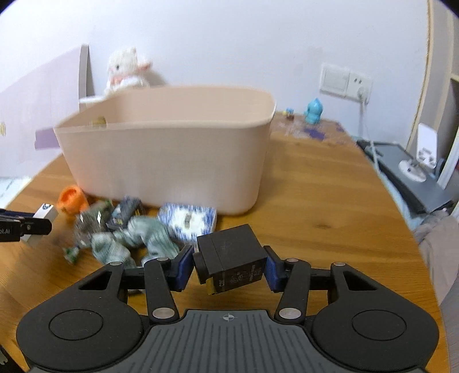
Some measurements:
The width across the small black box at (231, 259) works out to 41 mm.
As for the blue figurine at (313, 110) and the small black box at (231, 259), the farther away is the blue figurine.
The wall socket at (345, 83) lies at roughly 496 mm from the camera.
